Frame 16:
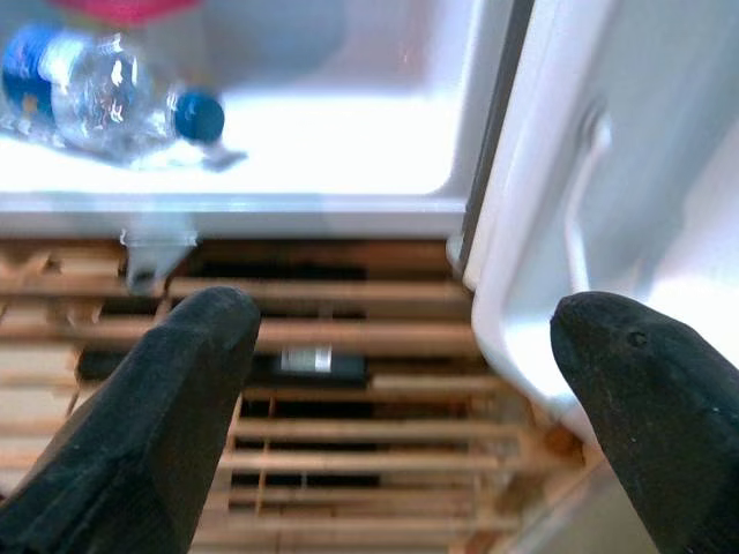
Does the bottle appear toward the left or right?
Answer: Left.
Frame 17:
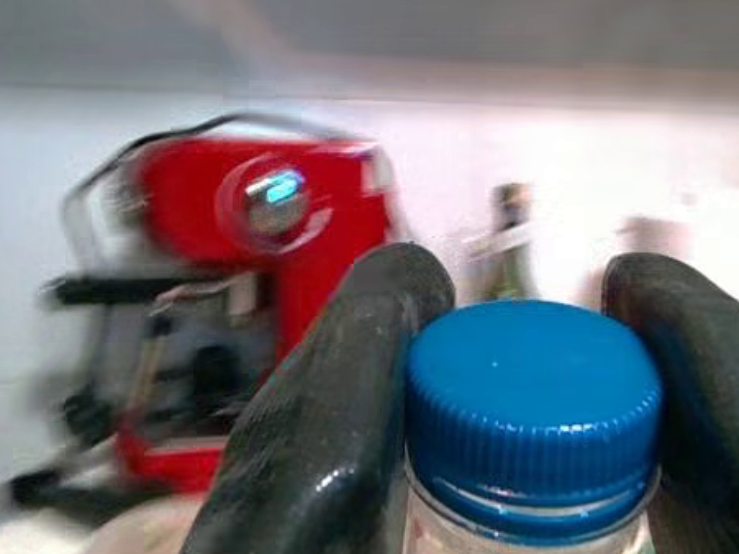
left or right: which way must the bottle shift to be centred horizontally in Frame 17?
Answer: Left.
